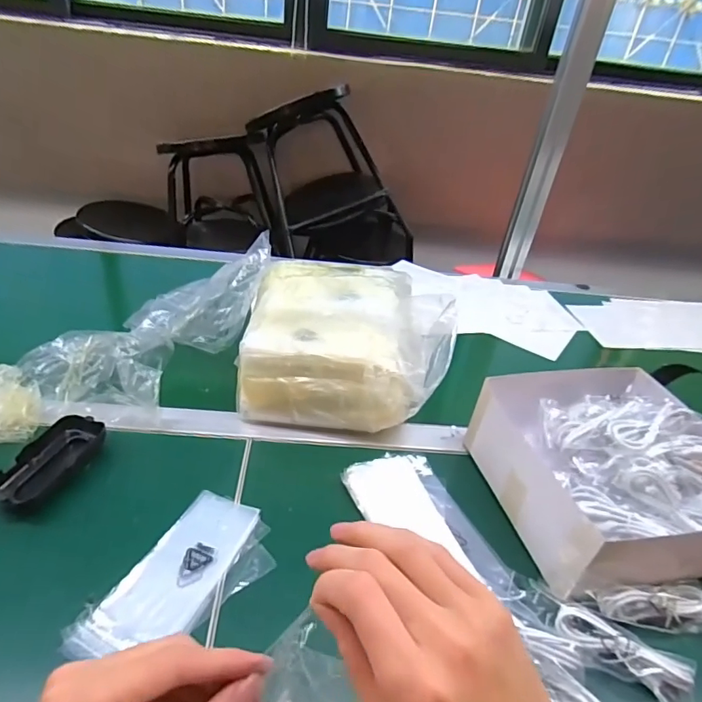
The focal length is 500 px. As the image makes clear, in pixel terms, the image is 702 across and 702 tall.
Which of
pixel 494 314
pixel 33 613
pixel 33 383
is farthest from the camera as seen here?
pixel 494 314

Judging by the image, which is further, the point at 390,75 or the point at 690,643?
the point at 390,75

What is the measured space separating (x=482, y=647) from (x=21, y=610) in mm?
371

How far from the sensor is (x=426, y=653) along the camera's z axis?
0.19 m

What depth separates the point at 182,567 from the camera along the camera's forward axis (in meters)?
0.41

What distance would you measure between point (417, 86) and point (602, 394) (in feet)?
4.44

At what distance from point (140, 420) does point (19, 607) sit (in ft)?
0.69

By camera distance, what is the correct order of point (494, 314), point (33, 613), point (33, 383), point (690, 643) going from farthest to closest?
point (494, 314)
point (33, 383)
point (690, 643)
point (33, 613)

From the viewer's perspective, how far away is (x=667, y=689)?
0.38 meters

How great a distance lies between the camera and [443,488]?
0.52 m

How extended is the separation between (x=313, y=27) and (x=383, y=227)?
61.9 cm

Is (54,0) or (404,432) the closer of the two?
(404,432)

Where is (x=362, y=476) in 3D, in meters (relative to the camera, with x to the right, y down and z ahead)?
(0.012, 0.130, 0.507)

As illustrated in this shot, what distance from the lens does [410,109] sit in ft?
5.33

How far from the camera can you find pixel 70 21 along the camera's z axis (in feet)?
4.68

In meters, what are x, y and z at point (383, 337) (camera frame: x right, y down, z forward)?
(0.034, -0.013, 0.527)

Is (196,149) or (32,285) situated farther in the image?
(32,285)

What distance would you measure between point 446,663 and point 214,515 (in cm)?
31.9

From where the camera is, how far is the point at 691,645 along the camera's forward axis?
0.42 metres

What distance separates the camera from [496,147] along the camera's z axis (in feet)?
5.19

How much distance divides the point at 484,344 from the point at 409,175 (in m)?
1.15

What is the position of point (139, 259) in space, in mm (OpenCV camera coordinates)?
(-819, -351, 1908)

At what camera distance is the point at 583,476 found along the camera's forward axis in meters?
0.48
